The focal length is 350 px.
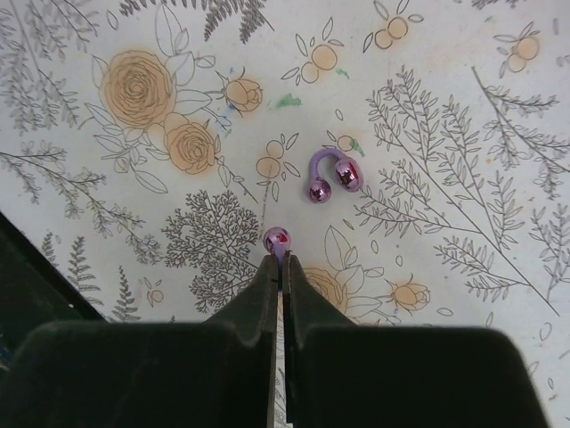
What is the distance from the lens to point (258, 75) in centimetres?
17.6

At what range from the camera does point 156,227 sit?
19.9 centimetres

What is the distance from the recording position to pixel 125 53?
18.0cm

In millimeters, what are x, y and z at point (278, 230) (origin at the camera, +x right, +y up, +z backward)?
(-4, -7, -188)

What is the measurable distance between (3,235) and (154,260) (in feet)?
0.324

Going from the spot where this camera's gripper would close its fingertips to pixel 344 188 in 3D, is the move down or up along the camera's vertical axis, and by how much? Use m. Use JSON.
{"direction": "up", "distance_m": 0.033}

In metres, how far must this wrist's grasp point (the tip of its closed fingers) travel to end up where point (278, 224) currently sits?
0.045

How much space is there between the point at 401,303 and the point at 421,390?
6.90 inches

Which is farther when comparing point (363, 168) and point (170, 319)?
point (170, 319)

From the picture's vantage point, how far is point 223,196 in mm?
191

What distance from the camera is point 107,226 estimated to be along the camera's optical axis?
20.2 centimetres

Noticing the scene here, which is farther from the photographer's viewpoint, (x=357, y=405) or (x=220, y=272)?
(x=220, y=272)

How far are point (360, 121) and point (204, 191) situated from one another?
0.296 ft

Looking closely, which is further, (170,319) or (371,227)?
(170,319)

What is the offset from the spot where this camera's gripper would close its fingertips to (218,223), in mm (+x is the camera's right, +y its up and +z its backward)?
(-36, 16, -46)

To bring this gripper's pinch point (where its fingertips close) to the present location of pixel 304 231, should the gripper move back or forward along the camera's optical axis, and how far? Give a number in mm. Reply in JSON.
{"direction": "forward", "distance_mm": 42}

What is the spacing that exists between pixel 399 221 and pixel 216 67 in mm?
124

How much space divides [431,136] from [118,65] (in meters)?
0.165

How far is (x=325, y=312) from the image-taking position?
8.6cm

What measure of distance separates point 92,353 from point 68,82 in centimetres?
20.1

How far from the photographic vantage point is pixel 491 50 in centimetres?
16.4

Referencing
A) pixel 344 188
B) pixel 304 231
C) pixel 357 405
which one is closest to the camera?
pixel 357 405

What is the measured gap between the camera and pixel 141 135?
0.189 m

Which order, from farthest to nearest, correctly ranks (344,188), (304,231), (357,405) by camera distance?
(304,231) > (344,188) > (357,405)

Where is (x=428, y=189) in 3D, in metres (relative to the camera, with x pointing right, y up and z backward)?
(0.074, 0.015, -0.180)

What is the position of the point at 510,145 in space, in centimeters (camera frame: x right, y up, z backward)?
(11.2, 3.6, -17.2)

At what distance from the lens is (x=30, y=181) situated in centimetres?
20.1
